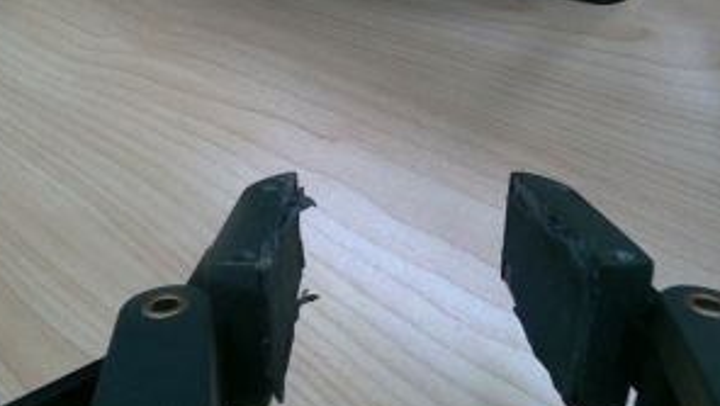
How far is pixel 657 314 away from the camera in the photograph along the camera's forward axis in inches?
2.73

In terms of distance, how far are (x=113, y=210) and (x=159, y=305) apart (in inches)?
6.70

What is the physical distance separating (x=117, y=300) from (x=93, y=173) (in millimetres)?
66

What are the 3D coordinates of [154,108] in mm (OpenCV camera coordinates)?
(-96, -44, 245)

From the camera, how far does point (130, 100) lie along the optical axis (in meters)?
0.252

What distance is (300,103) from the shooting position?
22.5 cm

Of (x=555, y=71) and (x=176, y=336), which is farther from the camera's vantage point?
(x=555, y=71)

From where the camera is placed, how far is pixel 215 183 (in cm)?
21.5

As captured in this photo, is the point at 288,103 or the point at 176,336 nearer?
the point at 176,336

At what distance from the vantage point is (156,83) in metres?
0.253

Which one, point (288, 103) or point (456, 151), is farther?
point (288, 103)

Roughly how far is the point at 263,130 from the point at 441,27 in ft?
0.290

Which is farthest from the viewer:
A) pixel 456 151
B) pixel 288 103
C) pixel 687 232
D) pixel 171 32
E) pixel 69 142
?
pixel 171 32

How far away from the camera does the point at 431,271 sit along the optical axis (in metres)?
0.176

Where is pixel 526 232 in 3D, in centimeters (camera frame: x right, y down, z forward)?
(2.9, 0.5, 9.1)

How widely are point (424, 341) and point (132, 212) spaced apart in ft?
0.430

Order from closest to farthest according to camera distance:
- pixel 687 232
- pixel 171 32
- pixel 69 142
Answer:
pixel 687 232
pixel 69 142
pixel 171 32

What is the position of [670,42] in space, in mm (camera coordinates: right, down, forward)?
(117, -61, 197)

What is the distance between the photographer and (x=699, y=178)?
170mm

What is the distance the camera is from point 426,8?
235mm

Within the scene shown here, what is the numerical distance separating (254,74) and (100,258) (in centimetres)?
10.2

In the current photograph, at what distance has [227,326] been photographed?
73 mm

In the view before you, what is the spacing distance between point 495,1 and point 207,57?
0.136m
